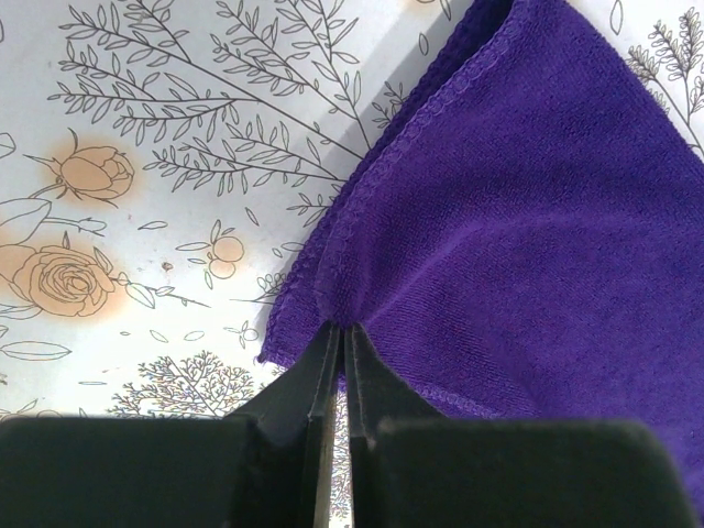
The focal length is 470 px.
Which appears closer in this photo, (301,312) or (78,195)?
(78,195)

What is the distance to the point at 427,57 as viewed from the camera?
0.140 metres

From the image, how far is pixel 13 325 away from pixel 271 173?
3.90 inches

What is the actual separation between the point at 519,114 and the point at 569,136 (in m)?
0.021

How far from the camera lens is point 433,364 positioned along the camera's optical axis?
0.195 meters

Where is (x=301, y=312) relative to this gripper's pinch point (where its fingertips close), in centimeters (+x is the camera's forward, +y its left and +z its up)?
(2.5, 1.5, 0.3)

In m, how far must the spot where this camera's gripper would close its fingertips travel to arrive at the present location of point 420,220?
0.046

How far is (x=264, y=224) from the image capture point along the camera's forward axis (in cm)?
15.5

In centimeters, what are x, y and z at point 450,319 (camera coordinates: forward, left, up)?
(18.8, -3.9, -2.2)

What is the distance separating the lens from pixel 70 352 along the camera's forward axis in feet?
0.535

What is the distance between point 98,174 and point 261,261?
55mm

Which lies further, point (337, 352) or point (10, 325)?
point (10, 325)

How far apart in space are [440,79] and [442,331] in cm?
9.6

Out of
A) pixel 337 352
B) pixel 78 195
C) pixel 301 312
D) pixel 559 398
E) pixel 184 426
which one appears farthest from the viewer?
pixel 559 398

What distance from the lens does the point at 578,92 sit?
15.4 centimetres

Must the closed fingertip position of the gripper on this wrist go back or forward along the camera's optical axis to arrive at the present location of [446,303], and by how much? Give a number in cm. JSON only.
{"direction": "forward", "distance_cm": 3.5}

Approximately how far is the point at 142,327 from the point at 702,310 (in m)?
0.243

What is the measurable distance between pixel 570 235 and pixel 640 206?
0.028m

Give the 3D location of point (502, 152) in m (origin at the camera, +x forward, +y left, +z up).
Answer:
(0.160, -0.051, 0.038)

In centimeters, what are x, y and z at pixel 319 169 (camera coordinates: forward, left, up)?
(15.0, 1.0, 3.0)

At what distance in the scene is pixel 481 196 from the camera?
0.532ft

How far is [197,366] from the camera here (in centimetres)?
17.8

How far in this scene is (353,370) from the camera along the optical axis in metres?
0.101

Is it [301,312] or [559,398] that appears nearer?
[301,312]

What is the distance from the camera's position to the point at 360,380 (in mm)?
94

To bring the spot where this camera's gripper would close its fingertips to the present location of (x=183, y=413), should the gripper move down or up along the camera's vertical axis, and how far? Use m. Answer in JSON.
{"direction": "down", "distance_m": 0.039}

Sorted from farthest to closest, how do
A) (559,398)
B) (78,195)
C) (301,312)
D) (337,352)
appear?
(559,398)
(301,312)
(78,195)
(337,352)
